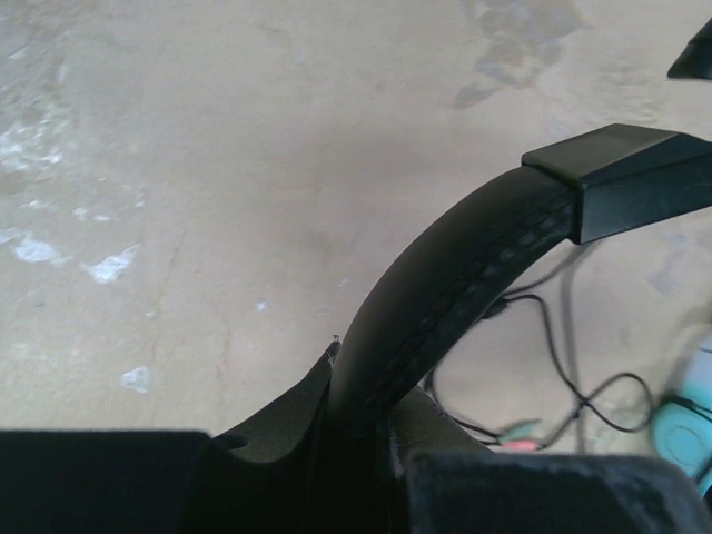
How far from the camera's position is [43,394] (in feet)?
0.935

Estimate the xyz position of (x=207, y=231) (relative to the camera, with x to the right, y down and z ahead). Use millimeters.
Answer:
(-87, -21, 290)

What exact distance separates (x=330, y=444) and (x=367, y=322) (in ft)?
0.080

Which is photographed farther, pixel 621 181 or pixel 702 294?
pixel 702 294

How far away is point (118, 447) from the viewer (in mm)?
36

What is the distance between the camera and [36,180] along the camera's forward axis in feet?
0.858

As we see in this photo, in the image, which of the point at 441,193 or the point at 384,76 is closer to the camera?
the point at 384,76

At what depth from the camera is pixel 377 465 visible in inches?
3.35

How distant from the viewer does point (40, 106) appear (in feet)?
0.837

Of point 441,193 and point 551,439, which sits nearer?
point 441,193

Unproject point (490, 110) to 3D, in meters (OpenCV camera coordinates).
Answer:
(0.092, -0.107, 0.323)

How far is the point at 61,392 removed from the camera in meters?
0.287

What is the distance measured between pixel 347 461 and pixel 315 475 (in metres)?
0.010

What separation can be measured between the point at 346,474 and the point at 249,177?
0.228m

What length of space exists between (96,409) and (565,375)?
0.348 m

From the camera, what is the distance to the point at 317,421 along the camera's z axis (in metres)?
0.090

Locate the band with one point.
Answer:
(448,292)

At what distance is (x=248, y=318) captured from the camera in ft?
1.012
